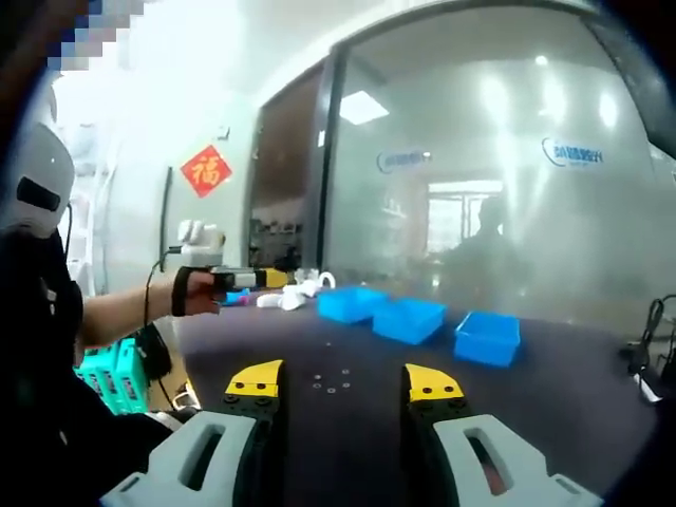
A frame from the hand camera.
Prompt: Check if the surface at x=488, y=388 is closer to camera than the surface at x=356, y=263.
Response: yes

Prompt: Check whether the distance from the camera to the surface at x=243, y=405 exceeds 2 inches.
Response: yes

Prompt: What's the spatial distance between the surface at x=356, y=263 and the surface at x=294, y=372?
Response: Straight line: 26.9 inches.

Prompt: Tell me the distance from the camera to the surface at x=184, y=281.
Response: 10.2 inches.

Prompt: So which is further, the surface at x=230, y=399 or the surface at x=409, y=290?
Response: That would be the surface at x=409, y=290.

